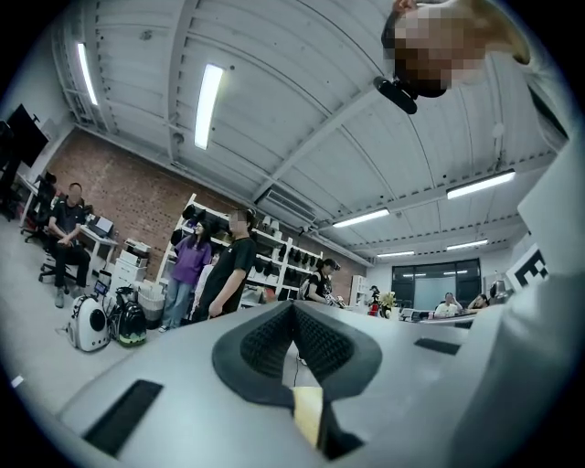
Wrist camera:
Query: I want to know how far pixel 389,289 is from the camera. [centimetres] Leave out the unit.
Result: 463.7
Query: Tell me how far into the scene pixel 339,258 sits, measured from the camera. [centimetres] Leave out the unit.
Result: 477.8
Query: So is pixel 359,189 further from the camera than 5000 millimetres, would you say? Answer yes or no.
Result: No
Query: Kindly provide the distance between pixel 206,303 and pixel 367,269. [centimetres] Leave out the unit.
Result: 641.3
